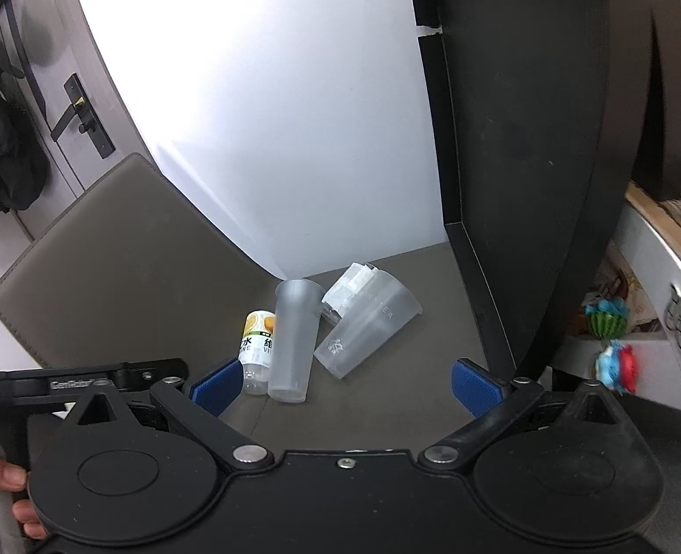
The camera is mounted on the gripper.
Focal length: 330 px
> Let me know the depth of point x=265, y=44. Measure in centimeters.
about 35.9 cm
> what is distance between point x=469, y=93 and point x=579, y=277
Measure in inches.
about 9.5 in
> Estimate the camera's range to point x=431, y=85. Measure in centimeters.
about 35.8 cm
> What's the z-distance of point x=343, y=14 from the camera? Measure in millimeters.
about 321 mm
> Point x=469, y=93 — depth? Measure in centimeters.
about 29.2 cm
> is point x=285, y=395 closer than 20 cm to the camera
no
